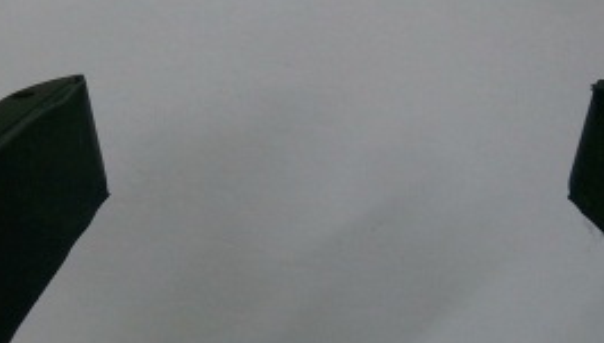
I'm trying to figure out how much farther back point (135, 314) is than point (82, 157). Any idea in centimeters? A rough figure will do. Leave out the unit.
7
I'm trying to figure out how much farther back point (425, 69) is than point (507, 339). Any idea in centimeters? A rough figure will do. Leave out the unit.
6
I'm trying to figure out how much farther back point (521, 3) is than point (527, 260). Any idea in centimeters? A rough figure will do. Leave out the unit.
8
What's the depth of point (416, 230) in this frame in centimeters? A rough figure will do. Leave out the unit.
18
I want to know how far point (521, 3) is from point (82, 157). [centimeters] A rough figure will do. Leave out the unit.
24
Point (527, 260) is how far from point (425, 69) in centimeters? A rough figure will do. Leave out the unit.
9
